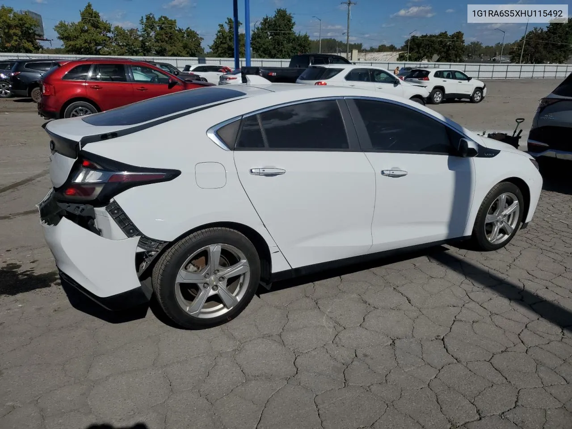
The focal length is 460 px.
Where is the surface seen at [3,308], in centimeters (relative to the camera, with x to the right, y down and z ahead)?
(-210, 70, 346)

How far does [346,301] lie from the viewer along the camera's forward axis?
367 centimetres

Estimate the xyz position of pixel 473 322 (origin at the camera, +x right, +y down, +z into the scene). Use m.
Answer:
(1.37, 0.79, 3.40)

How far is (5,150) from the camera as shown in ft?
30.4

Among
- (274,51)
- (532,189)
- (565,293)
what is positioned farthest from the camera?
(274,51)

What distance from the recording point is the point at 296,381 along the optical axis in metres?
2.74

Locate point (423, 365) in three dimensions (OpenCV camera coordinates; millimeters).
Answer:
(861, 944, 2896)

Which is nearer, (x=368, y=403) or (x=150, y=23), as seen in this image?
(x=368, y=403)

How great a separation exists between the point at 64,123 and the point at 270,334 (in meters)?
2.18

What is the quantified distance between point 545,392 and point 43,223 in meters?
3.30

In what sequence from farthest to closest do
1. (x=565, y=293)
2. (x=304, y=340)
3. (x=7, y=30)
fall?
1. (x=7, y=30)
2. (x=565, y=293)
3. (x=304, y=340)

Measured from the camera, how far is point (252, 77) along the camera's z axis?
4.29 m

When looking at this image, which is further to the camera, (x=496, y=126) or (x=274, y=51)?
(x=274, y=51)

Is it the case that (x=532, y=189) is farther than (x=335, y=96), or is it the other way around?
(x=532, y=189)

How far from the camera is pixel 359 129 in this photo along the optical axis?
3604mm

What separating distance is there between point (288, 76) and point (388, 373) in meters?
17.6

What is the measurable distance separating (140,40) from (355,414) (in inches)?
2924

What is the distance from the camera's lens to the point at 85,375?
9.01 feet

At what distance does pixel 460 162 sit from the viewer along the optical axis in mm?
4043

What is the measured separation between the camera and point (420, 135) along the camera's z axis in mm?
3939

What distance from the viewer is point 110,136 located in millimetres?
2881

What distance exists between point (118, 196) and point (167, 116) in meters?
0.74

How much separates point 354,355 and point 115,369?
4.85 feet
